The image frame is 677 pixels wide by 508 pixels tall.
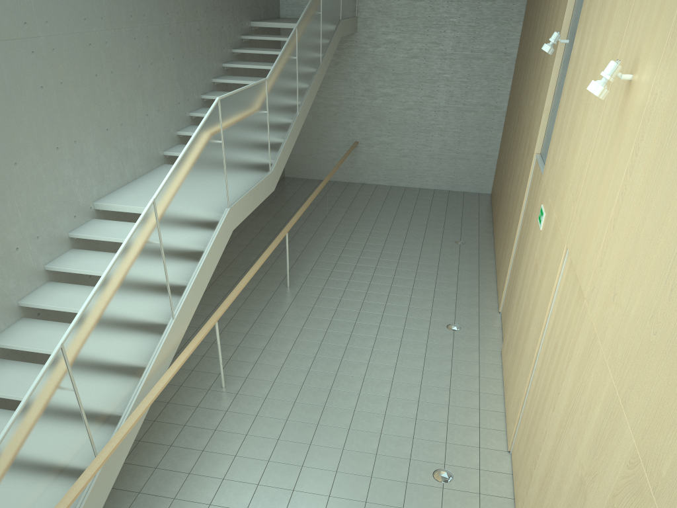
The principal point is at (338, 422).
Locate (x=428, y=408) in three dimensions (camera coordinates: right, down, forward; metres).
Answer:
(0.95, -0.15, 5.96)

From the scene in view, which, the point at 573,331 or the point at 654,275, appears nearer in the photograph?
the point at 654,275

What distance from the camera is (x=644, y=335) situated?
240 cm

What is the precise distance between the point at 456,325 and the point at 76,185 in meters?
4.73

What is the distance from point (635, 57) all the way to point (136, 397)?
399cm

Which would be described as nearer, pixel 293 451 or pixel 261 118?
pixel 293 451

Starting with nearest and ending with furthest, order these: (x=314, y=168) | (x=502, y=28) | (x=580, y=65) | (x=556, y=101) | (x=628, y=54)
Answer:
(x=628, y=54)
(x=580, y=65)
(x=556, y=101)
(x=502, y=28)
(x=314, y=168)

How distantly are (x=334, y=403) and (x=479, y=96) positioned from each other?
28.9 feet

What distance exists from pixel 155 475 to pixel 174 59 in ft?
19.0

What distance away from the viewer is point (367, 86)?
11.6 m

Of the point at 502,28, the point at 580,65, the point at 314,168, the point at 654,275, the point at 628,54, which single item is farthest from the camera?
the point at 314,168

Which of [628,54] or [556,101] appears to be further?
[556,101]

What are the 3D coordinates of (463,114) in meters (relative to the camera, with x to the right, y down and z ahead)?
(2.58, -6.33, 11.57)

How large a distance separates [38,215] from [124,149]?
1784mm

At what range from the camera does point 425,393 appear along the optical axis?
6173mm

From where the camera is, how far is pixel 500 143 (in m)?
11.7

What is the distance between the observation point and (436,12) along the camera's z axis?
35.0ft

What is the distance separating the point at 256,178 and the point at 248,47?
16.0 feet

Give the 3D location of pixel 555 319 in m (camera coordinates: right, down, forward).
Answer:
(1.66, -0.78, 4.30)

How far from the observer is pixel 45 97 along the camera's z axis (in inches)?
205

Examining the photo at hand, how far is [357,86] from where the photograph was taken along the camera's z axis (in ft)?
38.2

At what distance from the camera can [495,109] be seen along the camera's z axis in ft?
37.4

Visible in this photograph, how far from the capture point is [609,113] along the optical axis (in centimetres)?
348
